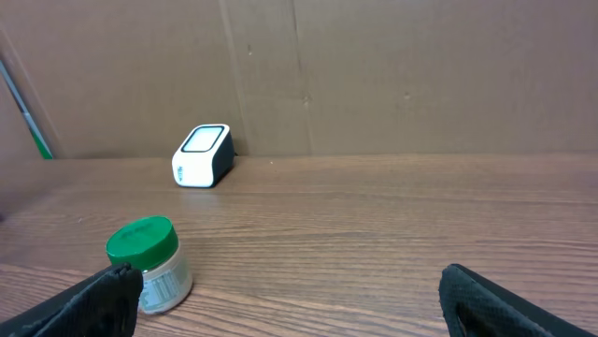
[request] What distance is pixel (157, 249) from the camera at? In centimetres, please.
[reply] Roughly 29.6 centimetres.
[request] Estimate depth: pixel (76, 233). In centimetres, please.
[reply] It's roughly 49.3 centimetres from the lens.
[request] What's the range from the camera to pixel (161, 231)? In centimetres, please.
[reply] 31.3 centimetres.
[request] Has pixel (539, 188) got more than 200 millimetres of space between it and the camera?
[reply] Yes.
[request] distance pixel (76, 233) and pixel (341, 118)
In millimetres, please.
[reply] Looks like 512 millimetres.
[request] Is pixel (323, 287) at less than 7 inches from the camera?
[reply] No.
